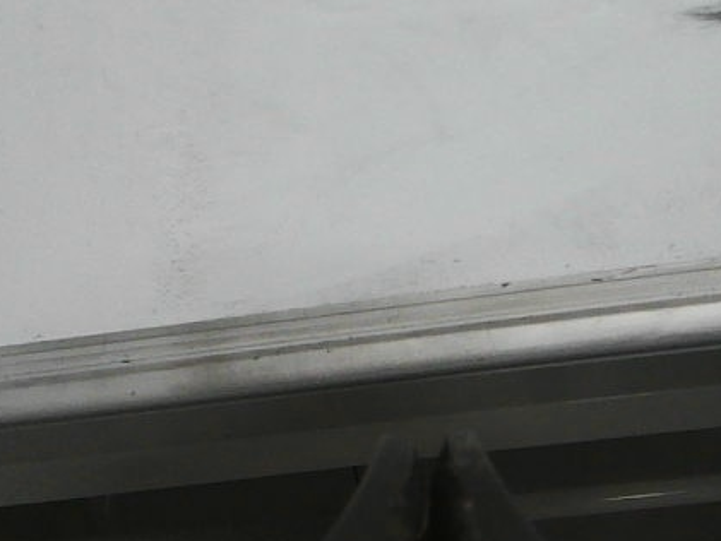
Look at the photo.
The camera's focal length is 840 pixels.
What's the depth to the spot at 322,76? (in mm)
211
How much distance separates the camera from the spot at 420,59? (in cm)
20.7
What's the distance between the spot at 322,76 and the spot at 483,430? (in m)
0.096
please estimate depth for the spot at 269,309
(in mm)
211
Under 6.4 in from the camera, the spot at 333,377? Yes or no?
No.
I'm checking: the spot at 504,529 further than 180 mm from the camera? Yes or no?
No.
